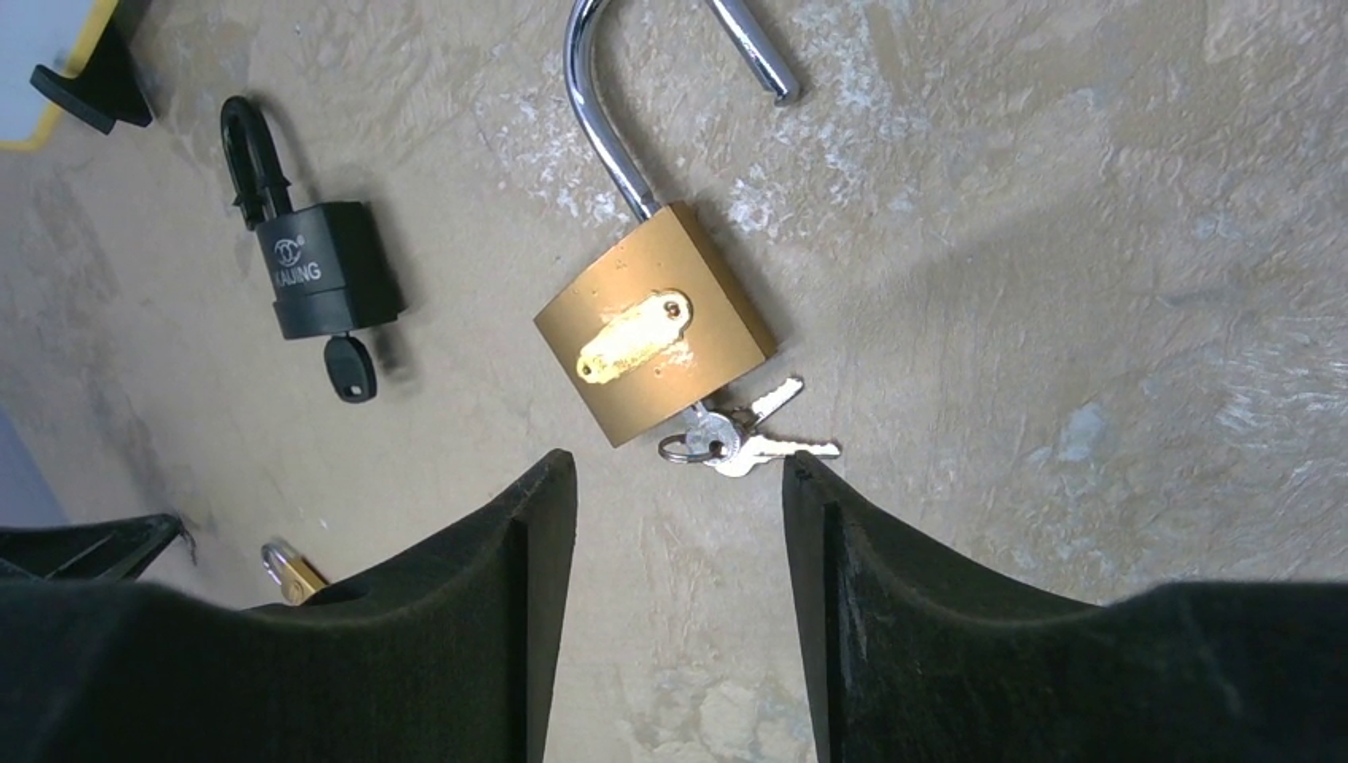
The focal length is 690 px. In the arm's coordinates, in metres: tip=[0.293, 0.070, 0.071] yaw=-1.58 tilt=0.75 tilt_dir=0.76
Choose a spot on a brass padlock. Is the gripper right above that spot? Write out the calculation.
Brass padlock: at (652, 326)
Spot straight below the gripper: (798, 378)
Error right in the picture ≈ -0.038 m
Error up in the picture ≈ 0.014 m
Picture right, in the arm's axes = (cos(yaw), sin(yaw)) = (cos(-1.58), sin(-1.58)) = (-0.009, -1.000)
Picture up, in the arm's axes = (-sin(yaw), cos(yaw)) = (1.000, -0.009)
Move = error right * picture right + error up * picture up = -0.038 * (-0.009, -1.000) + 0.014 * (1.000, -0.009) = (0.014, 0.038) m
Goal = tip + move = (0.293, 0.070) + (0.014, 0.038) = (0.307, 0.108) m
Distance to move = sqrt(0.014^2 + 0.038^2) = 0.040 m
Lined up (within 0.02 m)? 0.040 >= 0.02, so no
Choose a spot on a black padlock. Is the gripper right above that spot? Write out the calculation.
Black padlock: at (334, 285)
Spot straight below the gripper: (798, 378)
Error right in the picture ≈ -0.175 m
Error up in the picture ≈ 0.011 m
Picture right, in the arm's axes = (cos(yaw), sin(yaw)) = (cos(-1.58), sin(-1.58)) = (-0.009, -1.000)
Picture up, in the arm's axes = (-sin(yaw), cos(yaw)) = (1.000, -0.009)
Move = error right * picture right + error up * picture up = -0.175 * (-0.009, -1.000) + 0.011 * (1.000, -0.009) = (0.013, 0.175) m
Goal = tip + move = (0.293, 0.070) + (0.013, 0.175) = (0.306, 0.245) m
Distance to move = sqrt(0.013^2 + 0.175^2) = 0.175 m
Lined up (within 0.02 m)? 0.175 >= 0.02, so no
